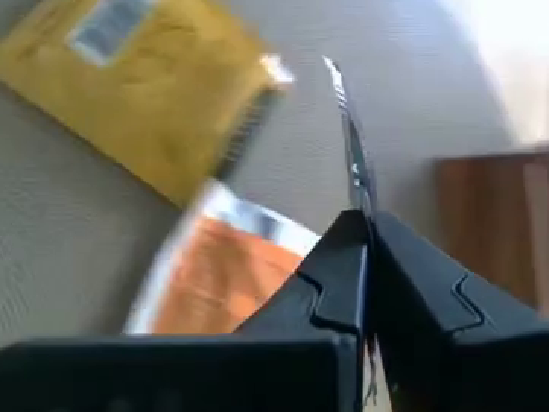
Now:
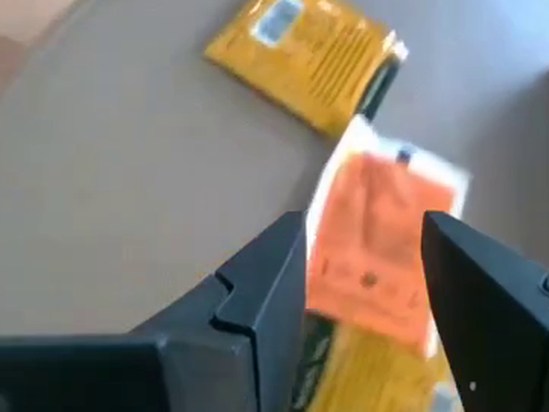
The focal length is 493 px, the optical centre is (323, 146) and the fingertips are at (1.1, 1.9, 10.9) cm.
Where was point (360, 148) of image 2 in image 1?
[213, 216]
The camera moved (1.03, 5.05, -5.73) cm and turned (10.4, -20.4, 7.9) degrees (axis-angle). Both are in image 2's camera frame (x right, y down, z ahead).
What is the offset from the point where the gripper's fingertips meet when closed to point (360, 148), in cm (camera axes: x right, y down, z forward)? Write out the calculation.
Same point in image 1: (213, 216)
Lens distortion: small
Corrected for the turn = (213, 216) rotated by (-10.4, 20.4, -7.9) degrees = (407, 313)
Disparity in y = 313 - 148 = 165 px
Pixels from centre = 313 - 146 = 167 px
Depth = (focal length * move down - pixels from centre * move ahead) / disparity = (493 * 5.05 - 167 * (-5.73)) / 165 = (2489.65 - (-956.91)) / 165 = 3446.56 / 165 = 20.9 cm
Right of the camera = (x - centre x) * depth / focal length = (360 - 323) * 20.9 / 493 = 1.6 cm
Down from the camera = (y - centre y) * depth / focal length = (148 - 146) * 20.9 / 493 = 0.1 cm
Offset = (right, down, depth) - fingertips = (1.6, 0.1, 20.9) - (1.1, 1.9, 10.9) = (0.5, -1.8, 10.0) cm
Would closing now pinch that exact spot? no
